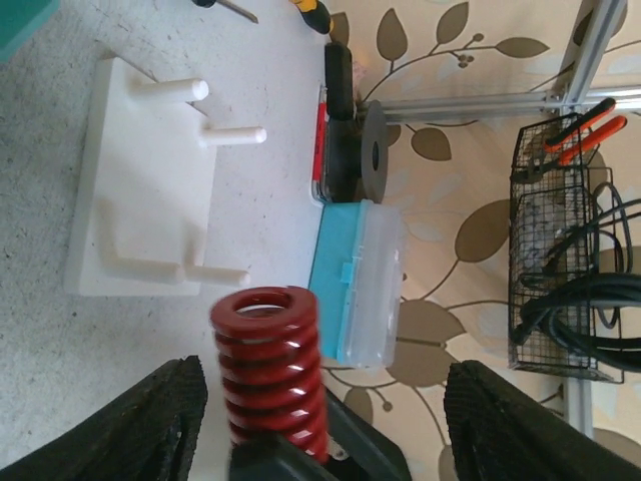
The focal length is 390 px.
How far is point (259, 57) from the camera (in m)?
0.452
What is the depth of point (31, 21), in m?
0.156
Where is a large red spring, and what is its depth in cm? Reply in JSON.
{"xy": [265, 328], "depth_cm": 10.1}
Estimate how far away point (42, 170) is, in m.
0.232
